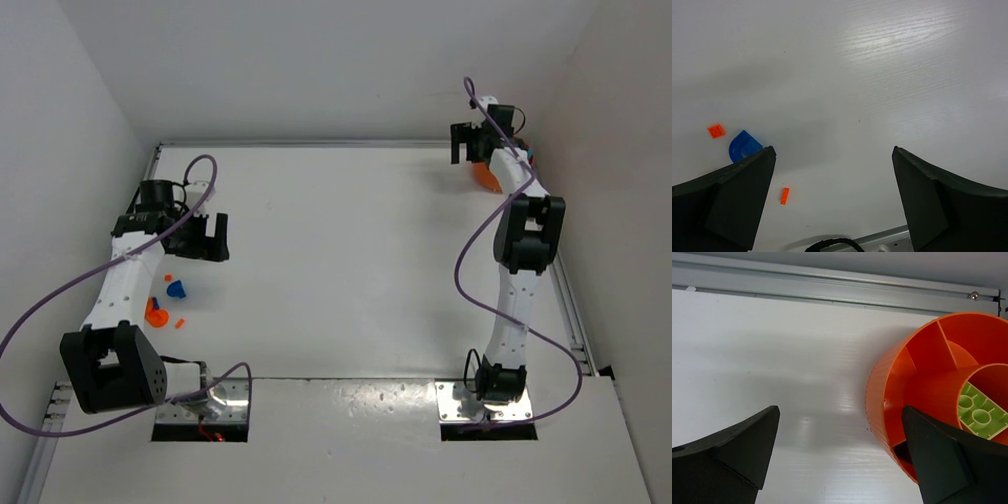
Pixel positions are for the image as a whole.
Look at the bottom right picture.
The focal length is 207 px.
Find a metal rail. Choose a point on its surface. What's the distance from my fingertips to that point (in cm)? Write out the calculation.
Where the fingertips would meet: pixel (839, 410), depth ≈ 14.9 cm
Metal rail: pixel (830, 286), depth ≈ 26.7 cm
Ahead = object depth - fingertip depth = 26.7 - 14.9 = 11.8 cm
Right of the fingertips ≈ -1.5 cm
Down from the fingertips ≈ -14.4 cm
Total distance = sqrt(ahead^2 + right^2 + down^2) = sqrt(11.8^2 + (-1.5)^2 + (-14.4)^2) = 18.7 cm
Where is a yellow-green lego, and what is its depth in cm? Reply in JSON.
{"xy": [982, 410], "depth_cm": 15.8}
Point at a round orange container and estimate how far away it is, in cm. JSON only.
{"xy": [882, 394], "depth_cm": 15.3}
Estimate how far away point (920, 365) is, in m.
0.218
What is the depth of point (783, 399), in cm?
23.6
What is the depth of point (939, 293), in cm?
28.3
